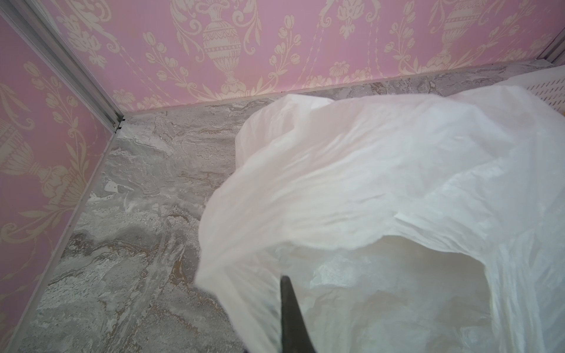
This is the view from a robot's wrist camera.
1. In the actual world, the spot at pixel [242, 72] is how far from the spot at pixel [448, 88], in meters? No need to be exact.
They're about 0.51 meters apart.
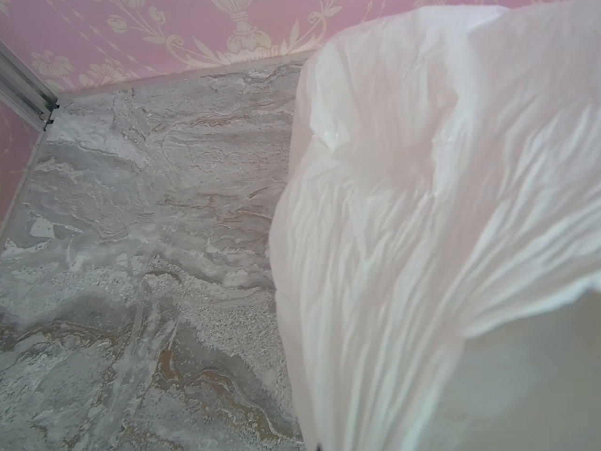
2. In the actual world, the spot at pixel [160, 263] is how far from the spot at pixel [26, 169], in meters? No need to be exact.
They're about 0.25 meters apart.
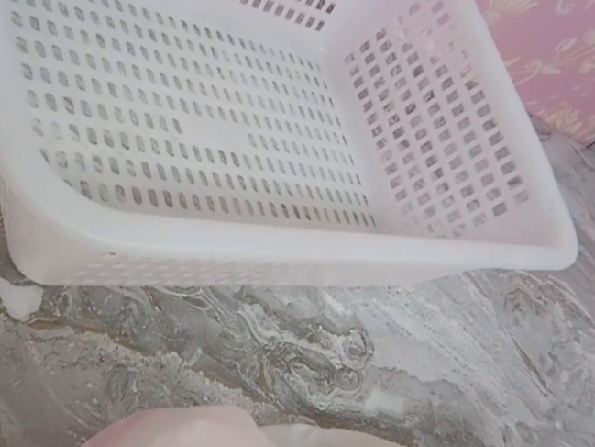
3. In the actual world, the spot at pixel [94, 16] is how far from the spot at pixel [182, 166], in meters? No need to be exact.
They're about 0.10 meters apart.
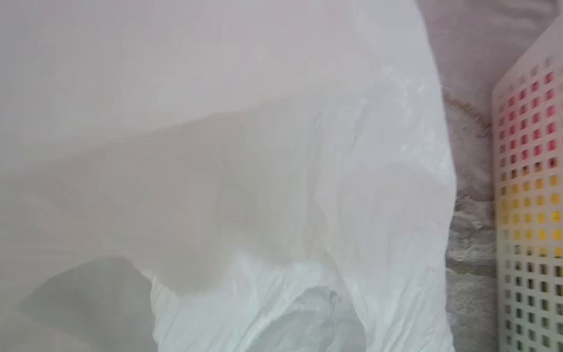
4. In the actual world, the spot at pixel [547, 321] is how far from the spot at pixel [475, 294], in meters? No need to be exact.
They're about 0.06 meters apart.
